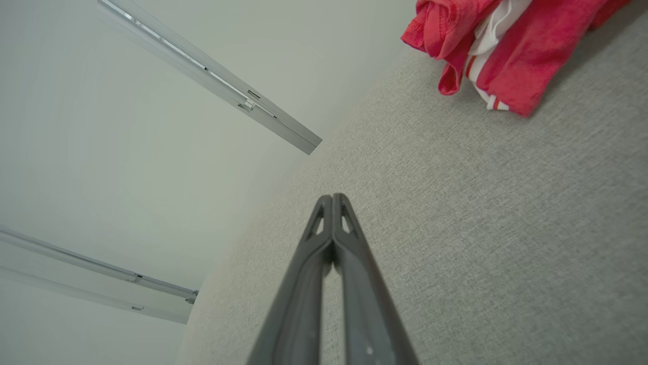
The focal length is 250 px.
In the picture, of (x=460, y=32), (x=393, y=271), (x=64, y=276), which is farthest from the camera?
(x=64, y=276)

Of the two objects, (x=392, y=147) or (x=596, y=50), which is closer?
(x=596, y=50)

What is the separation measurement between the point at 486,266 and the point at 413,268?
4.7 centimetres

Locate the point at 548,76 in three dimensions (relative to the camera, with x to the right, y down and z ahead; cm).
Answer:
(13.8, -6.4, 14.8)

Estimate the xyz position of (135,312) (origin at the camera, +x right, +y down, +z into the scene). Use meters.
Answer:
(-0.684, 0.476, 0.883)

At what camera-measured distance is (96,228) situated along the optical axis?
94.3 centimetres

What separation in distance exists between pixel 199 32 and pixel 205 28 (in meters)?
0.020

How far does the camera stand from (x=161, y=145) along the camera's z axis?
759 mm

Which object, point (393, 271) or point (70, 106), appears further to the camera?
point (70, 106)

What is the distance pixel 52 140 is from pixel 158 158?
0.311 m

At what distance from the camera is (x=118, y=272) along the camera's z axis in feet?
3.549

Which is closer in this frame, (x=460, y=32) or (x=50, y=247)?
(x=460, y=32)

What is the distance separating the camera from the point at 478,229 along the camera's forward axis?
0.154 metres

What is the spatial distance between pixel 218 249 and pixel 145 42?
0.783 m

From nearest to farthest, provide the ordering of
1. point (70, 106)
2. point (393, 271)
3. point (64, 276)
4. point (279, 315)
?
point (279, 315), point (393, 271), point (70, 106), point (64, 276)

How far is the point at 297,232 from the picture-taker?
1.070 feet

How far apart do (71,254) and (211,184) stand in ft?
2.507

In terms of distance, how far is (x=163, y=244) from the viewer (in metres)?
1.019

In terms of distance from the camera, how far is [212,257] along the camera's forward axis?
1.089m

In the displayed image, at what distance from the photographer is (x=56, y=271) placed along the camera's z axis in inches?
37.67

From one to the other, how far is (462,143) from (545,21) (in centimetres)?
8.7

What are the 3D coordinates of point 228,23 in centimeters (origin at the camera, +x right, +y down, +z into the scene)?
(-22.7, -37.6, 58.4)

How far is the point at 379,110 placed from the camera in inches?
12.58
